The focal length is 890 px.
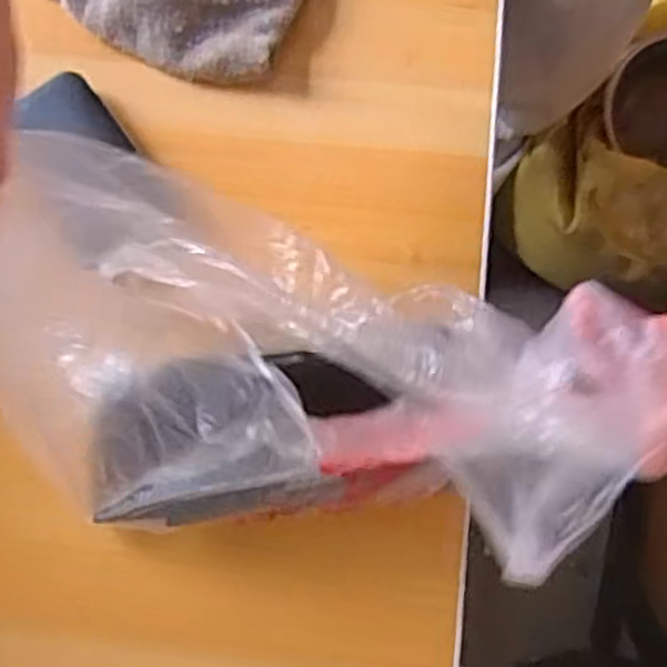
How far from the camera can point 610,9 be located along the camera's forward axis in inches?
28.55

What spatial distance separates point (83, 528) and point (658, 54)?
2.727 feet

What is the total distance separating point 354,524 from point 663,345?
0.27 metres

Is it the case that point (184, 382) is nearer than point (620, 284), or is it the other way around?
point (184, 382)

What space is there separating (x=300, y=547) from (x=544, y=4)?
50.1 centimetres

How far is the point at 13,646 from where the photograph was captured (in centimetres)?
57.5

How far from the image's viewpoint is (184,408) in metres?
0.48

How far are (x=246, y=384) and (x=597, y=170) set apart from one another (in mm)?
566

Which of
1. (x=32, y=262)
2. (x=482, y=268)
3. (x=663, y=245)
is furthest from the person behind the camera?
(x=663, y=245)

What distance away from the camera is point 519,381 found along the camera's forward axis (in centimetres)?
44.4

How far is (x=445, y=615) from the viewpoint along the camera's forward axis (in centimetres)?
57.0

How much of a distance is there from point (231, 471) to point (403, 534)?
144 mm

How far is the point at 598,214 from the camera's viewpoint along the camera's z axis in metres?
0.91

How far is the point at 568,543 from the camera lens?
0.40m

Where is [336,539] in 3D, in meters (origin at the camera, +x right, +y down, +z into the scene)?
(0.002, 0.137, 0.596)

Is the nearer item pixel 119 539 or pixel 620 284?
pixel 119 539

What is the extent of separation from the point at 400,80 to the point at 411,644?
1.288ft

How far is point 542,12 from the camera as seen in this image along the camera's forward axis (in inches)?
30.43

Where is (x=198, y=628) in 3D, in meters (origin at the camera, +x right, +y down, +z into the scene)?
(-0.088, 0.191, 0.582)

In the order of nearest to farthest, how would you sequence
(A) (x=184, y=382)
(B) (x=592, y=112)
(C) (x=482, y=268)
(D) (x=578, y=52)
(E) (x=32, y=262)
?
1. (A) (x=184, y=382)
2. (E) (x=32, y=262)
3. (C) (x=482, y=268)
4. (D) (x=578, y=52)
5. (B) (x=592, y=112)

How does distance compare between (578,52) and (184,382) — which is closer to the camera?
(184,382)

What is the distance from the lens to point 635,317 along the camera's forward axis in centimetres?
41.2

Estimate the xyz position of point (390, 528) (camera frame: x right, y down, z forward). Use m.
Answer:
(0.037, 0.129, 0.593)
